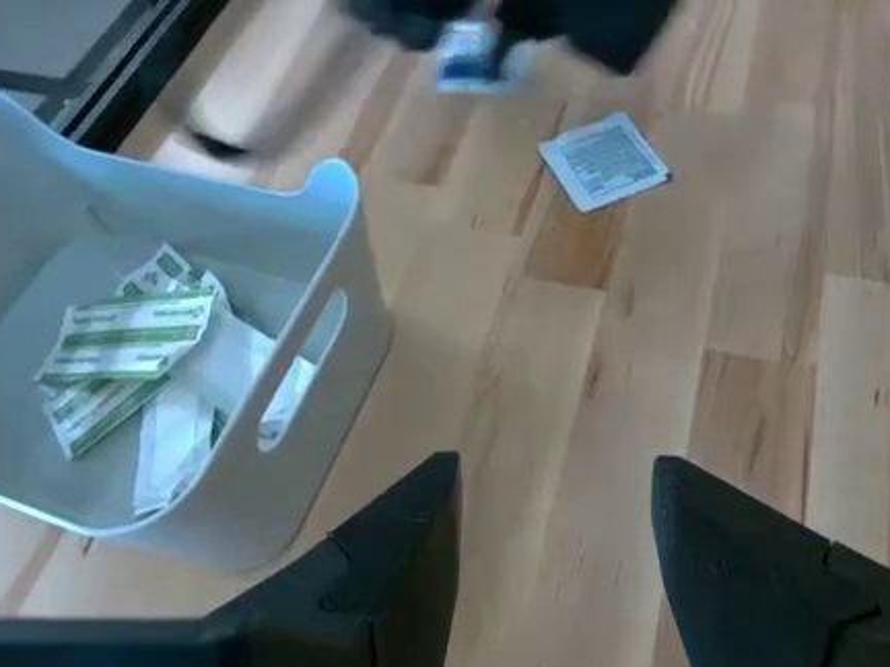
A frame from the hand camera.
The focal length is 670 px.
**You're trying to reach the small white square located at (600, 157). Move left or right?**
From what I can see, right.

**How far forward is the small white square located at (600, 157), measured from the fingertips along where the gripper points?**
Something like 24.9 cm.

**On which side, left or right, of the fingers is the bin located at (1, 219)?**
Confirmed: left.

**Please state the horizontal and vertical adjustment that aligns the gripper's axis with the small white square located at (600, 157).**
The gripper should go 3.5 cm right and 4.5 cm up.

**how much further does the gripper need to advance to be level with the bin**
Roughly 19.9 cm ahead of the tips.

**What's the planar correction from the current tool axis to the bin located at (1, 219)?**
Aligning the claw with the bin located at (1, 219) in the gripper's own frame takes 23.4 cm left and 2.1 cm up.

